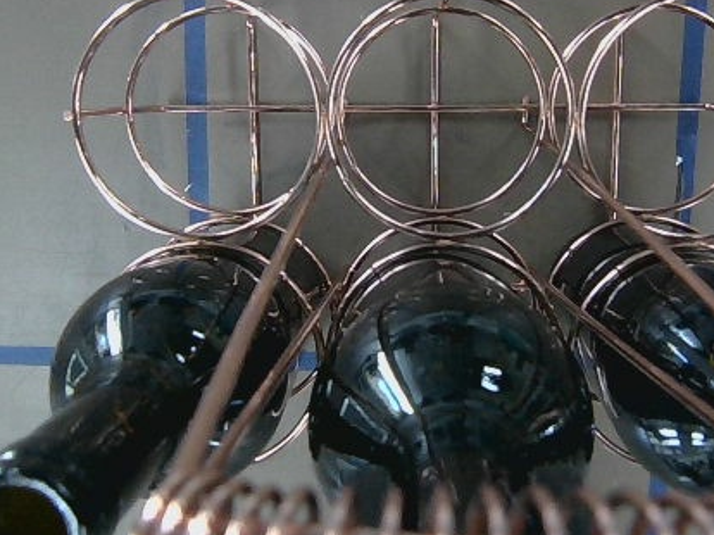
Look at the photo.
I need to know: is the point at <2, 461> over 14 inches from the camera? No.
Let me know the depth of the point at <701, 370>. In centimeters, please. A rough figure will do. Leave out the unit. 23
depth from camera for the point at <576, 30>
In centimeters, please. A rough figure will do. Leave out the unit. 37
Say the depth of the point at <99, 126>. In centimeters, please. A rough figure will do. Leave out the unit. 39
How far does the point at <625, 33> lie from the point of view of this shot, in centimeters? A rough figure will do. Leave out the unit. 37
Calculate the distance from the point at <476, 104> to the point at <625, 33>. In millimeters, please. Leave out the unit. 78
